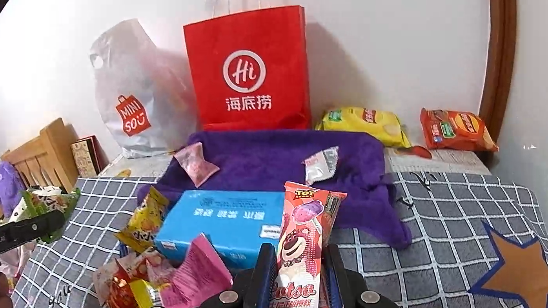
Suppose the blue box @ x=224, y=225 doesn't move. Would the white Miniso plastic bag @ x=130, y=96 have to travel farther from the camera or closer to the camera to reach it?
closer
Moving the blue box @ x=224, y=225 toward the purple towel @ x=279, y=162: up or down, as seen in the picture?
up
Direction in the image for moving the blue box @ x=224, y=225 to the red paper bag @ x=252, y=72? Answer up or down.
up
